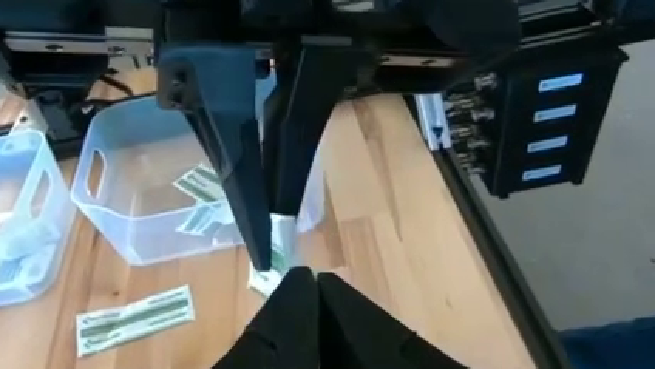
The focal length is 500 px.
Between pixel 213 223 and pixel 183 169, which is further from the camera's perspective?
pixel 183 169

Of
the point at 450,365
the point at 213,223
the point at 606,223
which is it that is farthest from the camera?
the point at 606,223

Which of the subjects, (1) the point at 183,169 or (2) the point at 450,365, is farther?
(1) the point at 183,169

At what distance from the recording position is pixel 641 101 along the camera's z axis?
68.84 inches

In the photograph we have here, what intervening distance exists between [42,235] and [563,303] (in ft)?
3.85

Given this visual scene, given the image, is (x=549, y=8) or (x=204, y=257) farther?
(x=549, y=8)

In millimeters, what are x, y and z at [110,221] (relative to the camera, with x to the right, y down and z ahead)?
(-164, 28, 362)

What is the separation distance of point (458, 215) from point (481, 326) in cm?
10.1

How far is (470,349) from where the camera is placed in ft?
1.05

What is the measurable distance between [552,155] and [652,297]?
82.4cm

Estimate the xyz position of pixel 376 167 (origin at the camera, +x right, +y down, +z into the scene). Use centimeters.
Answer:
(4.2, -1.5, 46.0)

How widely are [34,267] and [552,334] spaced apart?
0.38 meters

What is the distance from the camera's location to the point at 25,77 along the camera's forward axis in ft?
0.59

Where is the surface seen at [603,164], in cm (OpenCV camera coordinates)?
(80.0, -5.6, 155.1)

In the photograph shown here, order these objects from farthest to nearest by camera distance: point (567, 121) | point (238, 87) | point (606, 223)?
point (606, 223) > point (567, 121) > point (238, 87)

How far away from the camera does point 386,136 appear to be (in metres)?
0.49

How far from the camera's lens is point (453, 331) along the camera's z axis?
0.33 metres

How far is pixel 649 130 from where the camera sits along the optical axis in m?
1.64

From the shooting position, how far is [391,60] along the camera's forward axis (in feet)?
0.67

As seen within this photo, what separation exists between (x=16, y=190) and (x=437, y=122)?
0.43 meters

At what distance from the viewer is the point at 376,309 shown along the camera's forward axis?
86 millimetres

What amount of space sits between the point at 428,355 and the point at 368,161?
1.317ft

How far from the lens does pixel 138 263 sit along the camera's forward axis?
0.40m
